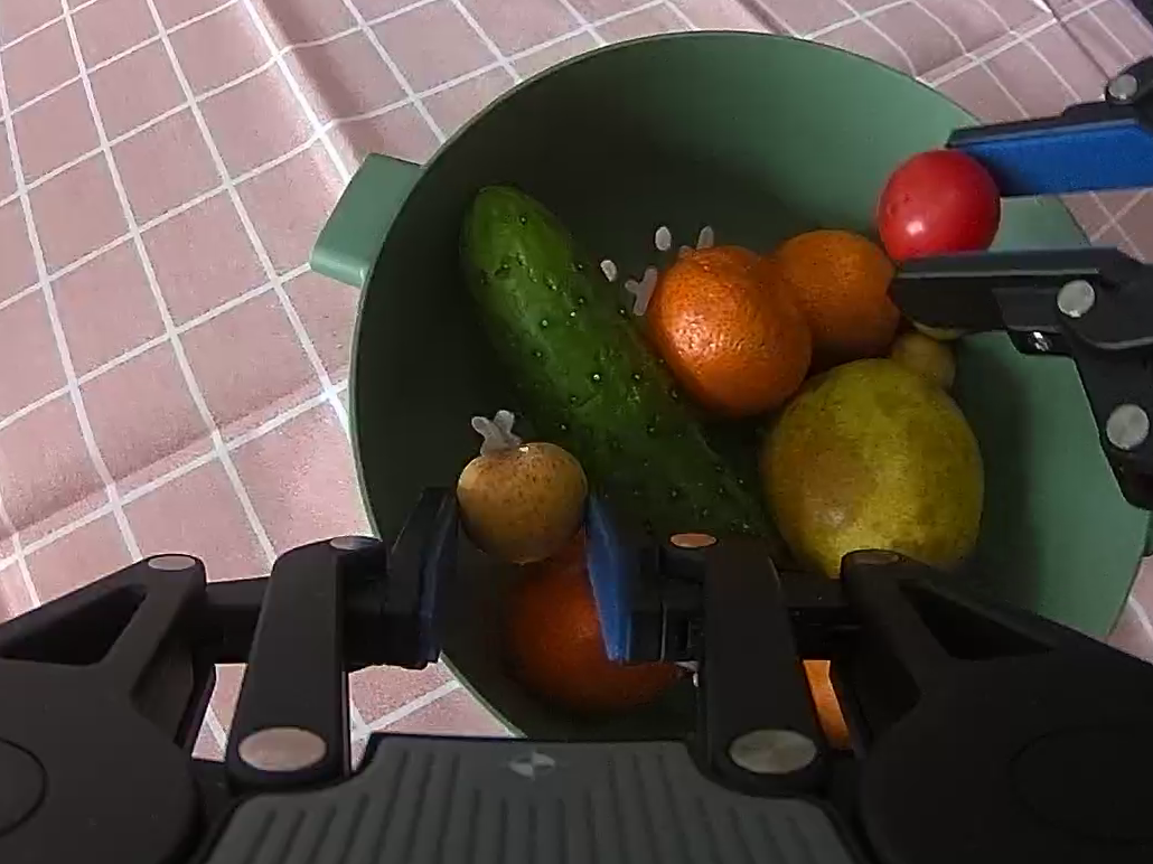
**The small yellow-brown fruit: how wide? Answer in millimeters.**
Approximately 23 mm.

**Seen from the camera, which is farther off, the small yellow-brown fruit or the green colander?**
The farther one is the green colander.

